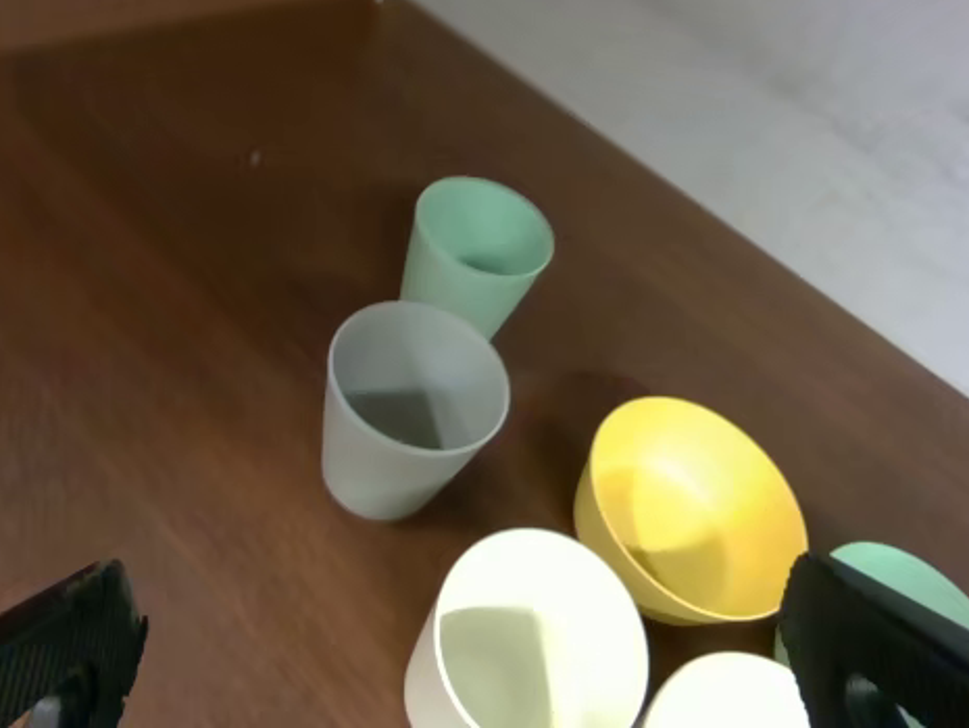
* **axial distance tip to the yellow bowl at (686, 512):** 23.4 centimeters
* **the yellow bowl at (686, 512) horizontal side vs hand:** right
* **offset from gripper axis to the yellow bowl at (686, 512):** 12.3 centimeters right, then 17.6 centimeters down
